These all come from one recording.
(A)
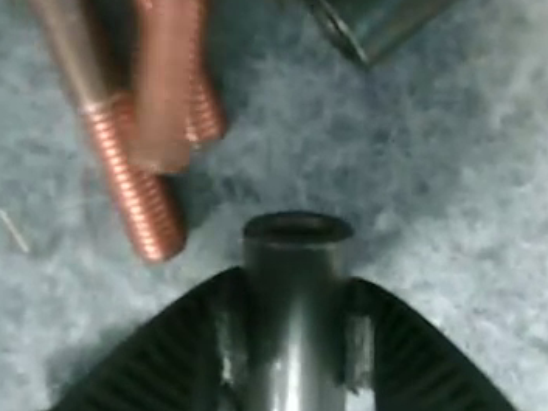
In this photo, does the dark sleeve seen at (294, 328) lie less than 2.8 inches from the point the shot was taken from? No.
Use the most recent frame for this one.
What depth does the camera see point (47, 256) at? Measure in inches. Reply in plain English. The photo places point (47, 256) at a depth of 5.0 inches.
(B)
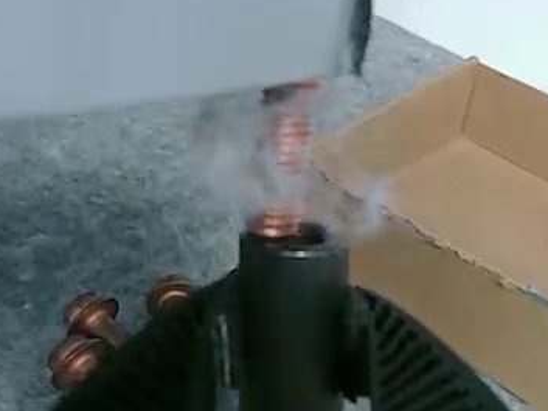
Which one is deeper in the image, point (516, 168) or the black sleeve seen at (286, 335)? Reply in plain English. For the black sleeve seen at (286, 335) versus point (516, 168), the deeper object is point (516, 168).
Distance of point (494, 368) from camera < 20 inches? Yes.
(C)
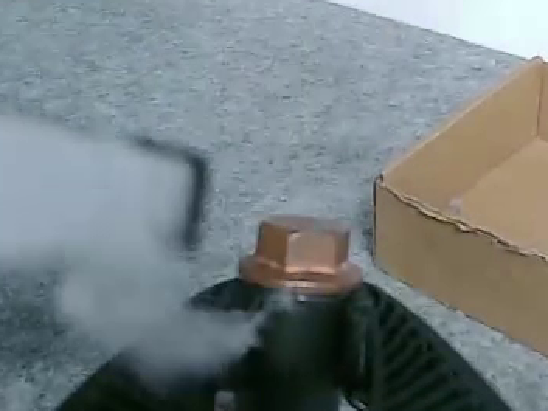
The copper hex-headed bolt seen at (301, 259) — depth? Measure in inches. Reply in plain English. The depth at the copper hex-headed bolt seen at (301, 259) is 4.4 inches.
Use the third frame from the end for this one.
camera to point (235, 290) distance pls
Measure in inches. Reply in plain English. Measured from the camera, point (235, 290) is 4.6 inches away.
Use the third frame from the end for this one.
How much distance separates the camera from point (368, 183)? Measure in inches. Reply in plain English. Seen from the camera, point (368, 183) lies at a depth of 5.0 inches.
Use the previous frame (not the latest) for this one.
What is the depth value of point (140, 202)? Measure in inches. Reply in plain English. The range from the camera to point (140, 202) is 12.8 inches.
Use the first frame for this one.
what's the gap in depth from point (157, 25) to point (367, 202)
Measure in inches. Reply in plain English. How much farther point (367, 202) is than point (157, 25) from the camera: 0.9 inches.
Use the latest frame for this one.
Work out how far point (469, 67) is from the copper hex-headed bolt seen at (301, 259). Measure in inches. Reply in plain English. The distance of point (469, 67) from the copper hex-headed bolt seen at (301, 259) is about 16.1 inches.
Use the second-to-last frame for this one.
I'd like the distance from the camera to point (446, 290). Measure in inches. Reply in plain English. Point (446, 290) appears at a camera distance of 10.4 inches.
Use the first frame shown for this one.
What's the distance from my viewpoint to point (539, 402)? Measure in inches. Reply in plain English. Relative to the camera, point (539, 402) sits at a depth of 5.5 inches.
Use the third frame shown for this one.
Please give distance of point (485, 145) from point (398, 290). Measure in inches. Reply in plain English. Point (485, 145) and point (398, 290) are 3.8 inches apart.
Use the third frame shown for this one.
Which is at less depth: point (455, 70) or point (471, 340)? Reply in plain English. Between point (471, 340) and point (455, 70), the nearer to the camera turns out to be point (471, 340).
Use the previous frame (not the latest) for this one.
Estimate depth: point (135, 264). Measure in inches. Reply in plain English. From where the picture was taken, point (135, 264) is about 11.5 inches away.
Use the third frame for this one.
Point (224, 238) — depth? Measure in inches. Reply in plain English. The depth of point (224, 238) is 13.4 inches.
